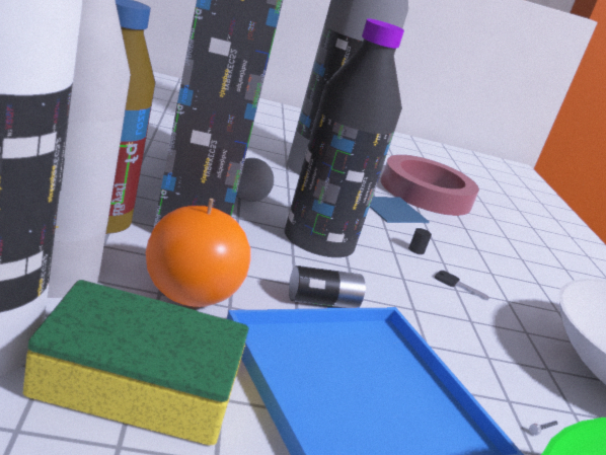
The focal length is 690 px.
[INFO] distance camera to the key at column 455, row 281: 587 millimetres.
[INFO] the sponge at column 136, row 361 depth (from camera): 335 millimetres.
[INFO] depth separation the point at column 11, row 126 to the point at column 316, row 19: 626 millimetres.
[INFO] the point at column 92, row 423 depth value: 340 millimetres.
